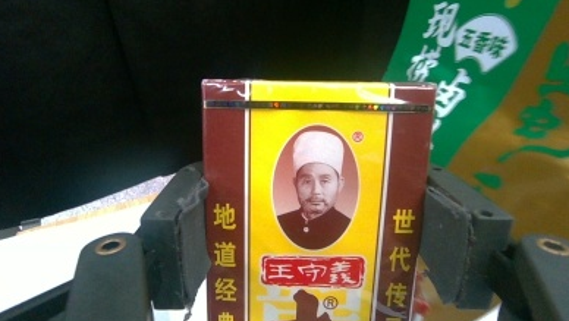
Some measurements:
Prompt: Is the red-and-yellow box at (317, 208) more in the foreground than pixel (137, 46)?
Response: Yes

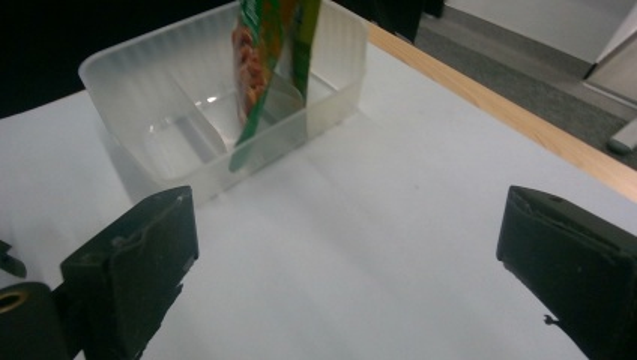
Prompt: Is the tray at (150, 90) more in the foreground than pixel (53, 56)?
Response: Yes

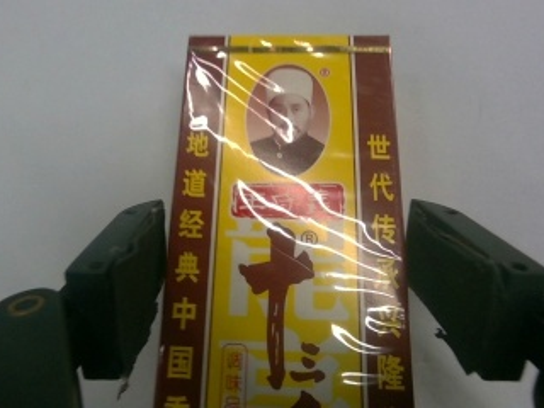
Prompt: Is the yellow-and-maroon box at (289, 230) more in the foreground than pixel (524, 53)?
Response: Yes

